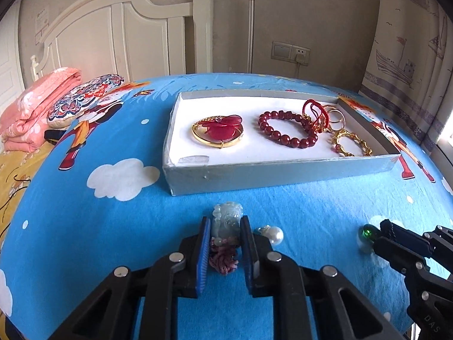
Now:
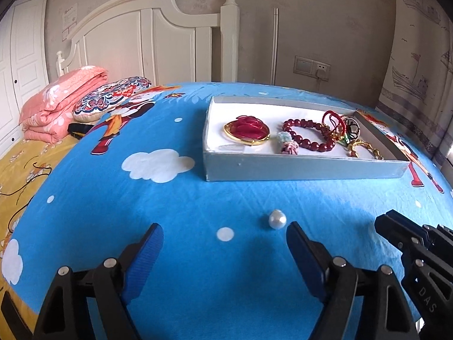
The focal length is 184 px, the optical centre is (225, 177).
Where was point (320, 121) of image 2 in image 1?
[300, 111]
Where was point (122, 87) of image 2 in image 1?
[93, 87]
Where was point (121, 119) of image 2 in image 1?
[88, 125]
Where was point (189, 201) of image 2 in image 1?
[153, 222]
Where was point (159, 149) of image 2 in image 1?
[124, 160]
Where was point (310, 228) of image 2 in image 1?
[290, 245]
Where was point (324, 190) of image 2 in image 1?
[306, 195]
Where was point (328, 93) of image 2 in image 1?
[308, 78]
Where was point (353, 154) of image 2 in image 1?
[338, 148]
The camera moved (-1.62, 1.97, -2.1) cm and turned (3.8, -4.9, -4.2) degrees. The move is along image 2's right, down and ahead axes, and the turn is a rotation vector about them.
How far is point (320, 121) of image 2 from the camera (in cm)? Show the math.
In image 1: (300, 111)
Lens distortion: too large to triangulate
Depth by eye ≈ 28.6 cm
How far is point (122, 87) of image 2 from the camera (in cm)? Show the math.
In image 1: (93, 87)
Lens distortion: too large to triangulate
Depth by eye ≈ 56.7 cm
